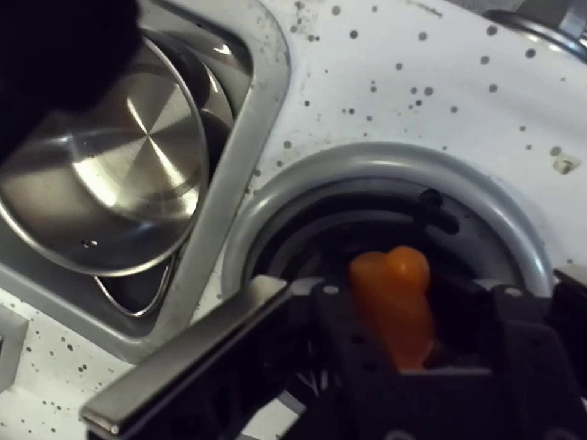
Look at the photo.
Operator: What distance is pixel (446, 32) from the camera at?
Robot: The z-distance from the camera to pixel (446, 32) is 161mm.
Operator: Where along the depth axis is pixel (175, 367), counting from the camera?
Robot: The distance from the camera to pixel (175, 367) is 95mm.
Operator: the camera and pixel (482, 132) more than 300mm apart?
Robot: No
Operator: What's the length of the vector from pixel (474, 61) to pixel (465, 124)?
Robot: The actual distance between pixel (474, 61) and pixel (465, 124) is close to 22mm.
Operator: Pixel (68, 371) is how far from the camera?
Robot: In camera coordinates, pixel (68, 371) has a depth of 257mm.
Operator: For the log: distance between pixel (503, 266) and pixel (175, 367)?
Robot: Measured point to point, pixel (503, 266) and pixel (175, 367) are 132mm apart.
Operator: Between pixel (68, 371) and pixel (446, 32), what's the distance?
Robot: Pixel (446, 32) lies at a distance from pixel (68, 371) of about 258mm.
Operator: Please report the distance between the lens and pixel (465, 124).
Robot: Along the camera's viewing axis, pixel (465, 124) is 169mm out.
